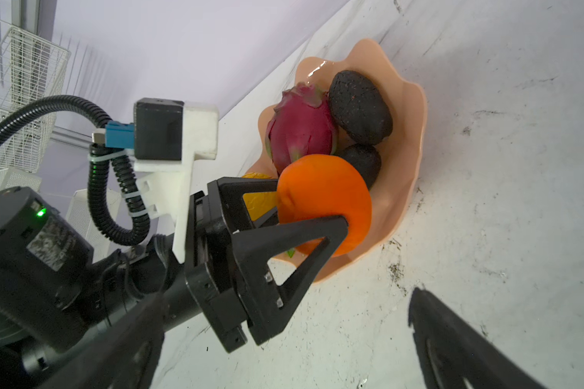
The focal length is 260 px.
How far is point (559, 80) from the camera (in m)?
0.202
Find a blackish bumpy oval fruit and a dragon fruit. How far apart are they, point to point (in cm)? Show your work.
Blackish bumpy oval fruit: at (359, 110), depth ≈ 25.9 cm
Dragon fruit: at (300, 129), depth ≈ 29.1 cm
Difference in the image plane ≈ 5.9 cm
Depth difference = 29.1 - 25.9 = 3.2 cm
Straight-line distance = √(difference in the image plane² + depth difference²) = √(5.9² + 3.2²) = 6.7 cm
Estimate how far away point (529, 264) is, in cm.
18.7
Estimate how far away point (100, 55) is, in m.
0.541
